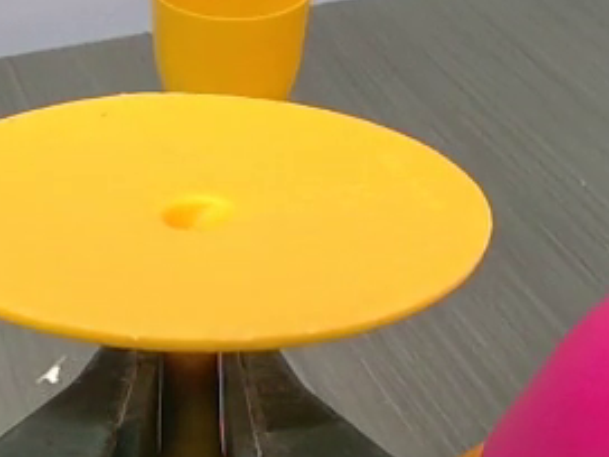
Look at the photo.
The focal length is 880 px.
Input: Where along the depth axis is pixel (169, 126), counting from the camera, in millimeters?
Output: around 135 mm
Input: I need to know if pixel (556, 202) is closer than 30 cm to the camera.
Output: nope
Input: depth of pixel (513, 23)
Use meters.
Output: around 0.779 m
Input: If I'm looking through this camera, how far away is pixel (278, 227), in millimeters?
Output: around 112 mm
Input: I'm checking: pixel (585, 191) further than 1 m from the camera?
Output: nope
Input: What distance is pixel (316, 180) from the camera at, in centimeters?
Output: around 12.3 cm
